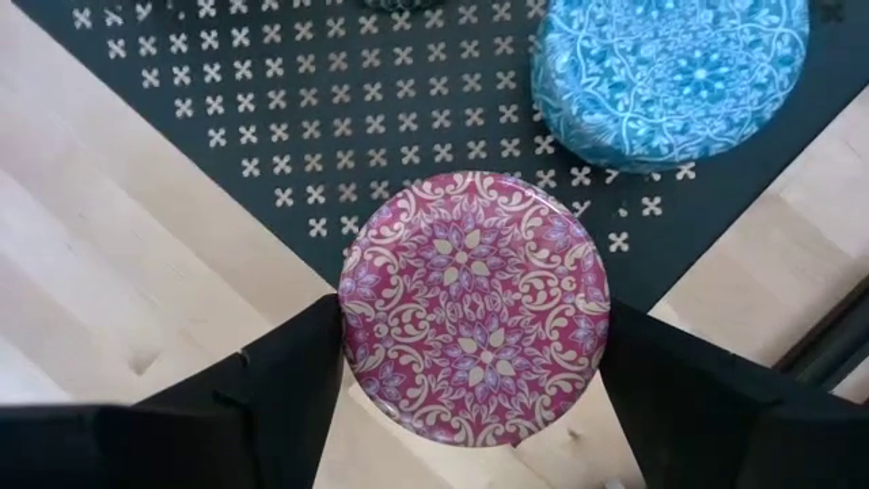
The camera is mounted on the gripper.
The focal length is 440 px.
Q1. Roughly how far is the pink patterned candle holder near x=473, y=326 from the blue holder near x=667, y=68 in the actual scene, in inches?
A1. 3.1in

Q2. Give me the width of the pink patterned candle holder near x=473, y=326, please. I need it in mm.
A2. 60mm

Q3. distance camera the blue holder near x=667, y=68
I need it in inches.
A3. 4.2in

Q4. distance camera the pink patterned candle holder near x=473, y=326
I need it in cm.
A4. 9.8cm

